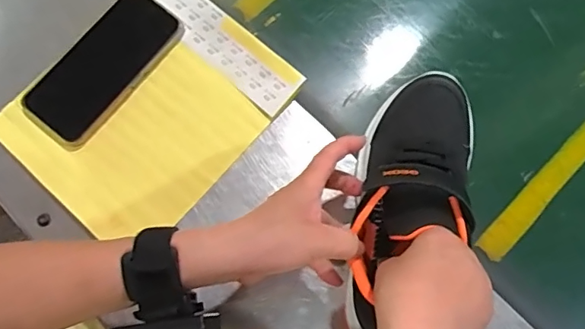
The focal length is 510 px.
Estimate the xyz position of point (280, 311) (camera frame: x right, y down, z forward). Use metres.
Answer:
(-0.011, 0.130, 0.448)

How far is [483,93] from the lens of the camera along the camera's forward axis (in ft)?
1.700

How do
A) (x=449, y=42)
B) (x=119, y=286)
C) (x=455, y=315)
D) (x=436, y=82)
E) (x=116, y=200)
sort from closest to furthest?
(x=455, y=315)
(x=119, y=286)
(x=436, y=82)
(x=116, y=200)
(x=449, y=42)

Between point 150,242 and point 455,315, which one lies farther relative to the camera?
point 150,242

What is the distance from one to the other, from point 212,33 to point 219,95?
0.064 meters

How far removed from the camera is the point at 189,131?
1.627 ft

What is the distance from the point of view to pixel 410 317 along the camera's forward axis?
0.963ft

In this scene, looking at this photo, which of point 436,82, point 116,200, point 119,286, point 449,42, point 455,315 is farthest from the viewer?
point 449,42

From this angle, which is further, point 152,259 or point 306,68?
point 306,68

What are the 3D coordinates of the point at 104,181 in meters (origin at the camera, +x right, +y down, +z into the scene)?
(-0.177, 0.016, 0.485)

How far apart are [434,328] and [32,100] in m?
0.423

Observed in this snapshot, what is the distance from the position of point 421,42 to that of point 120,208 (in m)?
0.347

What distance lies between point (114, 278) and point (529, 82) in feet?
1.433

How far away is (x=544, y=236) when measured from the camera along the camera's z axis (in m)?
0.489

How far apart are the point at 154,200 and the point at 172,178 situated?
25 millimetres

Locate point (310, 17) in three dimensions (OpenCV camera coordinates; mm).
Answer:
(20, -160, 549)

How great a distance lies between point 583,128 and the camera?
1.654 ft

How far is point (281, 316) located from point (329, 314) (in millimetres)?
42

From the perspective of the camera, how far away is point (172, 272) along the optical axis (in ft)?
1.065

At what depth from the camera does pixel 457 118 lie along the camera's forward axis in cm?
42.6

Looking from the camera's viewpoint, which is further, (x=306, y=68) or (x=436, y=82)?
(x=306, y=68)

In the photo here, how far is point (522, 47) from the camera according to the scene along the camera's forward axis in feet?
1.723

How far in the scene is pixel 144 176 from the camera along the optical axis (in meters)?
0.484
